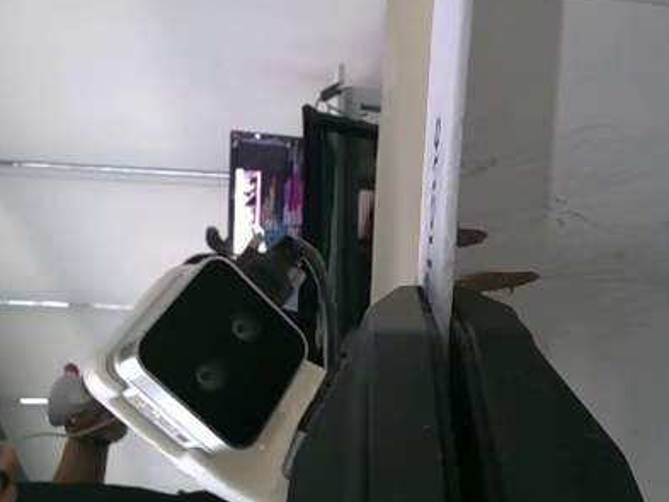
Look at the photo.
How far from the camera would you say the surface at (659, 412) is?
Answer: about 13.2 centimeters
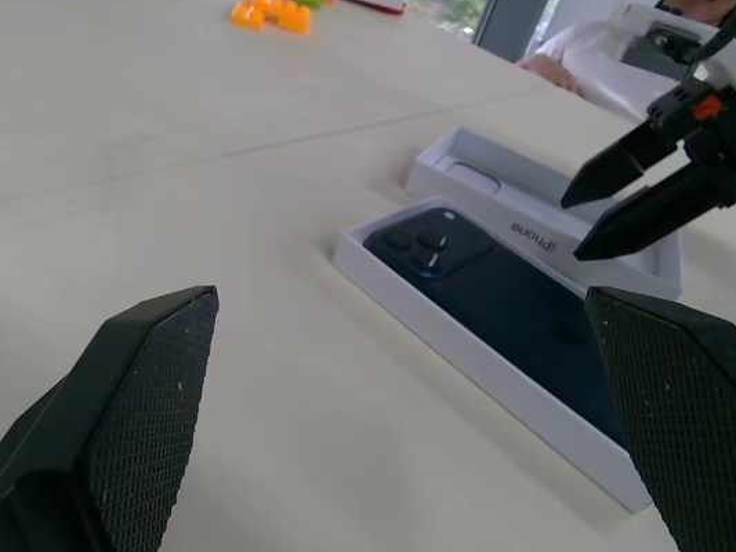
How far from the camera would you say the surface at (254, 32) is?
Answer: about 51.6 centimeters
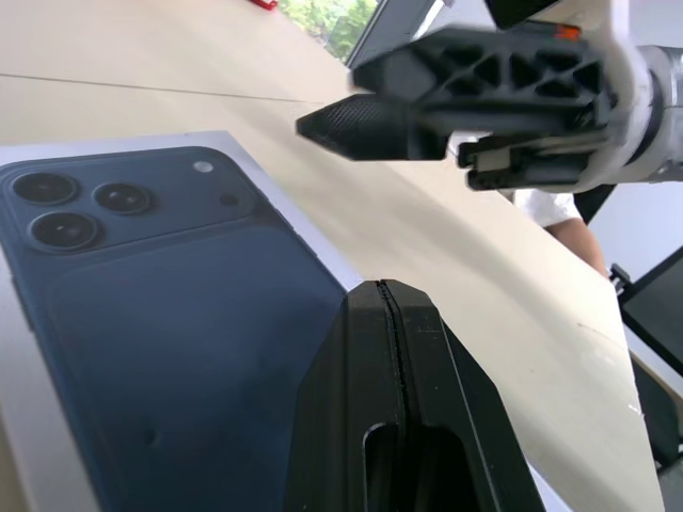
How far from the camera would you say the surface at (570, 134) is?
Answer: about 13.2 centimeters
